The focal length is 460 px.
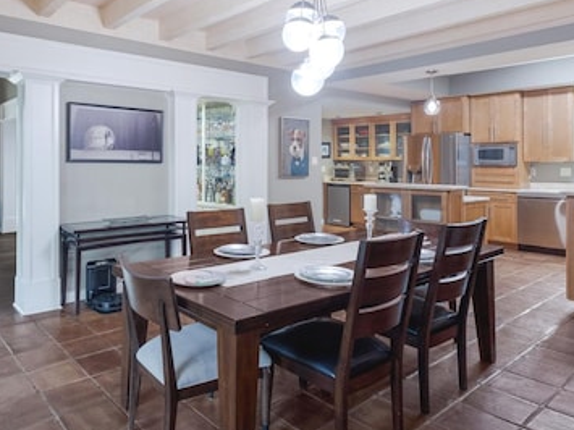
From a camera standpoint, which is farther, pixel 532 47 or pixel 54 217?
pixel 532 47

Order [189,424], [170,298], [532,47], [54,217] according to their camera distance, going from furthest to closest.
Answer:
[532,47] → [54,217] → [189,424] → [170,298]

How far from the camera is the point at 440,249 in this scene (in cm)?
232

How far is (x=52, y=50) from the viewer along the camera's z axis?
133 inches

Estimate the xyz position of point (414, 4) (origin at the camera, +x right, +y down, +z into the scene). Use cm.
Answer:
(94, -160, 346)

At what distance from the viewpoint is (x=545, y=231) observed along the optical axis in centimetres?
659

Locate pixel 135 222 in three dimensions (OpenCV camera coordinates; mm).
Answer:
(-1339, 61, 3839)

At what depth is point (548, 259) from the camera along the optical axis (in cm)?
634

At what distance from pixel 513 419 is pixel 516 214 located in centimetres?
475

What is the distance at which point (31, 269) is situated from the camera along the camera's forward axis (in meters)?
3.51

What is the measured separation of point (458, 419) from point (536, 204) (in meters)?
4.91

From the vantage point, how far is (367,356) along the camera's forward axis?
2.10 metres

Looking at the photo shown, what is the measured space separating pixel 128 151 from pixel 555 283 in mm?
4436

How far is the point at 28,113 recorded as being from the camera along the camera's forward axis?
333 centimetres

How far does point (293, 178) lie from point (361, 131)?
11.8ft

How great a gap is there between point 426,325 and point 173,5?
305 cm

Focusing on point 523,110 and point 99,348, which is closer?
point 99,348

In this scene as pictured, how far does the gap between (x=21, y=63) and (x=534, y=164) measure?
6.78 meters

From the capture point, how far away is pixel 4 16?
3109 millimetres

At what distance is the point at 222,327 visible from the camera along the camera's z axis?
1.66 m

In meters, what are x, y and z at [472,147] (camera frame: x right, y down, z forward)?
(2.67, -1.03, 7.16)

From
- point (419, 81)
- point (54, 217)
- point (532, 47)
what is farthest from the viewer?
point (419, 81)

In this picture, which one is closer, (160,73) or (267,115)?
(160,73)
